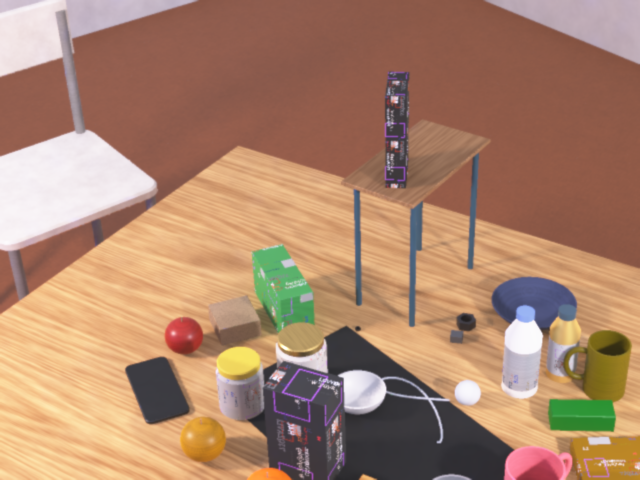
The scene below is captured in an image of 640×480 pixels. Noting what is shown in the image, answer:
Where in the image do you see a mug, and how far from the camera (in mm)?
[603, 365], 1874 mm

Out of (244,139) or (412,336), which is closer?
(412,336)

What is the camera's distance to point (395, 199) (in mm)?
1943

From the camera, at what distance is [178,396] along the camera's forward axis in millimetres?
1954

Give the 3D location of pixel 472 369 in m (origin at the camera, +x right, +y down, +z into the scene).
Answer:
(0.269, 0.228, 1.999)

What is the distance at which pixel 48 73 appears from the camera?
179.86 inches

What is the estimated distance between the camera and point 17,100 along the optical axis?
14.357 ft

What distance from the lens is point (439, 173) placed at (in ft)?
6.594

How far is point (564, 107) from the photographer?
4176 mm

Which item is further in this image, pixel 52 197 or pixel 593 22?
pixel 593 22

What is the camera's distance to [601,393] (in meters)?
1.907

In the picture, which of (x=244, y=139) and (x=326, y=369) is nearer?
(x=326, y=369)

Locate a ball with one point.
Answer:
(467, 392)

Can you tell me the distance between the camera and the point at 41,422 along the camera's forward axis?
6.310 ft

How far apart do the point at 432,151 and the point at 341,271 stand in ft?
1.092

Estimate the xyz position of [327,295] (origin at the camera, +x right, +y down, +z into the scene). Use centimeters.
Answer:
(1.5, 10.7, 219.4)

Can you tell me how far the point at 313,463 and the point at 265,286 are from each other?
0.454 meters

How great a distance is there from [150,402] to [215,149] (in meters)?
2.146

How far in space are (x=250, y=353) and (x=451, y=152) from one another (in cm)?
53.0
